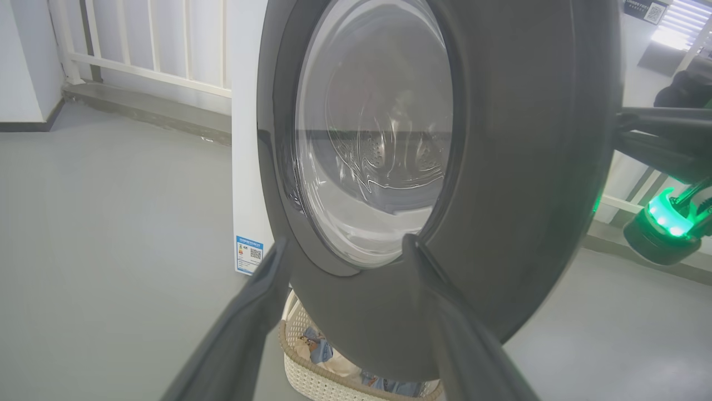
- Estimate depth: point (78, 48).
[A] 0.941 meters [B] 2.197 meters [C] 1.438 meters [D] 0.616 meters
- [C] 1.438 meters
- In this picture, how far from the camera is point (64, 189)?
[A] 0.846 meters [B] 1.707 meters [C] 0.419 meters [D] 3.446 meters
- [A] 0.846 meters
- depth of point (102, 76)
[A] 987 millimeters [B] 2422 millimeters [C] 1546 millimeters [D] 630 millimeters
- [C] 1546 millimeters
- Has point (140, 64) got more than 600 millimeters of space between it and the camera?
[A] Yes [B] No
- [A] Yes
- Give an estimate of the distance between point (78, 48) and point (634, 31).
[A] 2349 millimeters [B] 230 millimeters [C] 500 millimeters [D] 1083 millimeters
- [A] 2349 millimeters
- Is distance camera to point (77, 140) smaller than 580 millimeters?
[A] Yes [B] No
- [B] No
